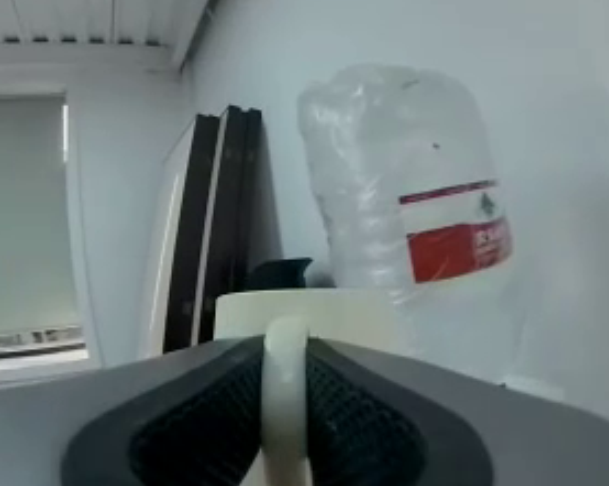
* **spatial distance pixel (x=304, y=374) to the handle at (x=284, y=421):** 18 millimetres.
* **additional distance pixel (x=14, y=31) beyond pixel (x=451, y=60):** 984 millimetres.
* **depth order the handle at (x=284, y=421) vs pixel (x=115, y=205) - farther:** Pixel (x=115, y=205).
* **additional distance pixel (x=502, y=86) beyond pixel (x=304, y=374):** 458 millimetres.
